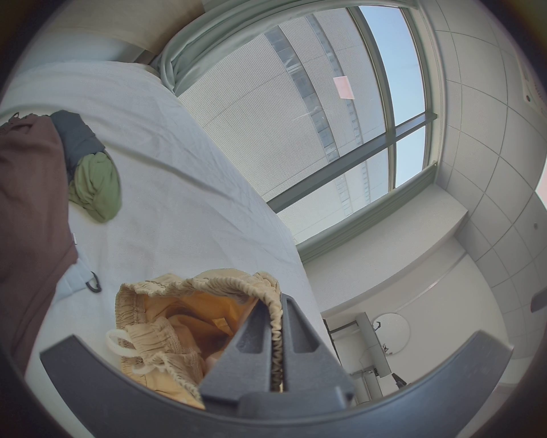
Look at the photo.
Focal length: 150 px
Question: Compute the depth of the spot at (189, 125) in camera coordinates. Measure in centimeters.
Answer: Roughly 68.7 centimeters.

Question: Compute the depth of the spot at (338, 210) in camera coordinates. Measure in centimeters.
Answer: Roughly 176.1 centimeters.

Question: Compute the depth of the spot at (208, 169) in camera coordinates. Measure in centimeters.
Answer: Roughly 65.5 centimeters.

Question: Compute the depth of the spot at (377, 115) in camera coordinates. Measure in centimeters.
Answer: Roughly 113.1 centimeters.

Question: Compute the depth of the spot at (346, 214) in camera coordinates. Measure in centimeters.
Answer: Roughly 184.1 centimeters.

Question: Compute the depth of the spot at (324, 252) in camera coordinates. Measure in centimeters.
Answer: Roughly 203.6 centimeters.

